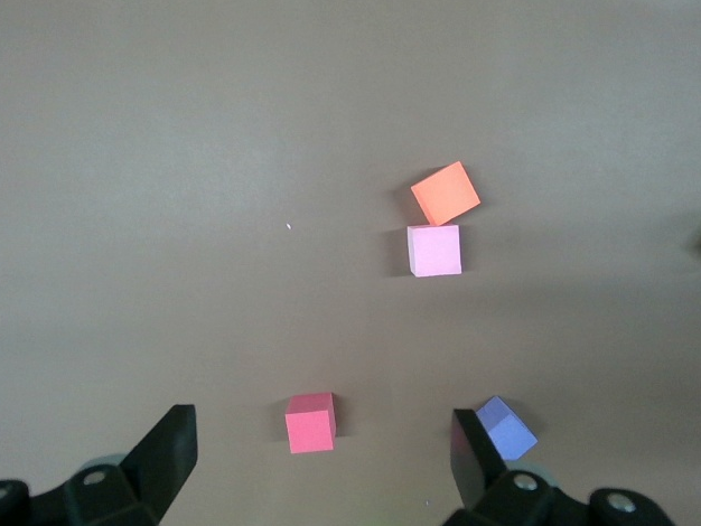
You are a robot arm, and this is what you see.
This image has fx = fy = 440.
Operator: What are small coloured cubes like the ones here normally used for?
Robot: They are normally used for stacking, sorting, counting or building games.
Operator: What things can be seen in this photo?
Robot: Coloured cubes, black gripper fingers, grey surface
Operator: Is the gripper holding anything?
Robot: No, its fingers are open with nothing held between them.
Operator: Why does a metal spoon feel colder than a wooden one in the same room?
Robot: Metal conducts heat away from your hand faster than wood does.
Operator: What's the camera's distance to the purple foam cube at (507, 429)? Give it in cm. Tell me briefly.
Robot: It's about 60 cm away.
